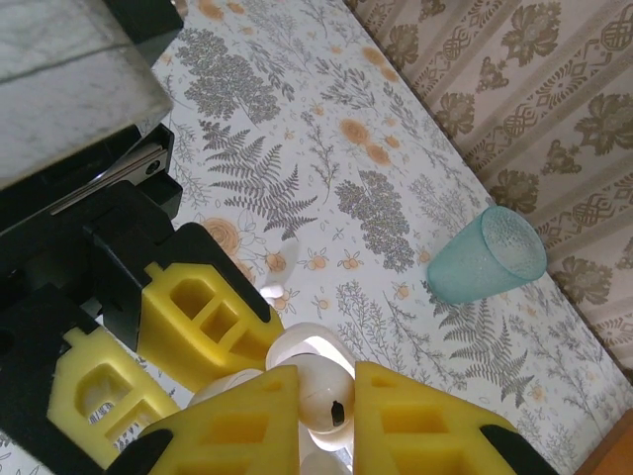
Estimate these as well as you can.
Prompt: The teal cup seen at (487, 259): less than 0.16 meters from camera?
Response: no

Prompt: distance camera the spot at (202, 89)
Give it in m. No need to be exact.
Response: 0.42 meters, roughly.

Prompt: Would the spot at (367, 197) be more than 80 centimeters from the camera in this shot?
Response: no

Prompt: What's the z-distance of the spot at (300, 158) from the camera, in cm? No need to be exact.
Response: Somewhere near 43 centimeters.

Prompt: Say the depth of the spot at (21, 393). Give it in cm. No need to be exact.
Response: 8 centimeters.

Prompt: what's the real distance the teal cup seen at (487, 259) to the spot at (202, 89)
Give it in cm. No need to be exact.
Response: About 34 centimeters apart.

